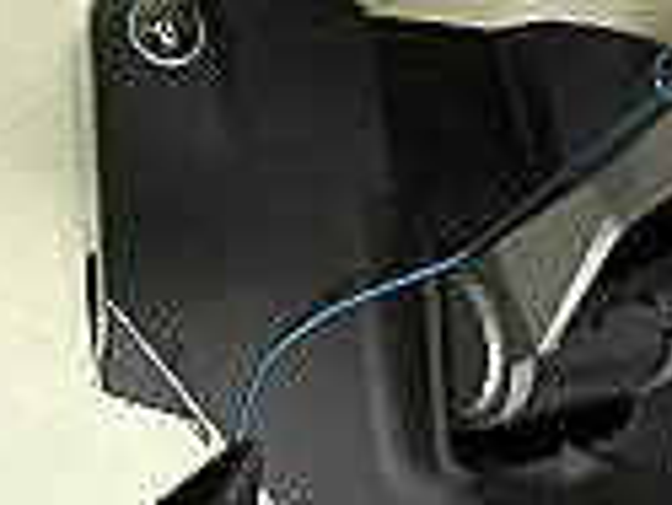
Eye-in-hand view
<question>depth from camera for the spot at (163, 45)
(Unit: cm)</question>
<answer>35.5 centimetres</answer>
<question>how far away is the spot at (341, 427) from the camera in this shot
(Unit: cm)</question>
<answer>36.1 centimetres</answer>
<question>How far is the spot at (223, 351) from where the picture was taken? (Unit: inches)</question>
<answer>13.6 inches</answer>
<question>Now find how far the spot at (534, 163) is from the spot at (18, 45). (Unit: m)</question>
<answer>0.612 metres</answer>
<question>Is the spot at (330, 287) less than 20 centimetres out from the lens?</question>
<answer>No</answer>
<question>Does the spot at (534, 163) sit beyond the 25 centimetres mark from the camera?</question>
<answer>Yes</answer>
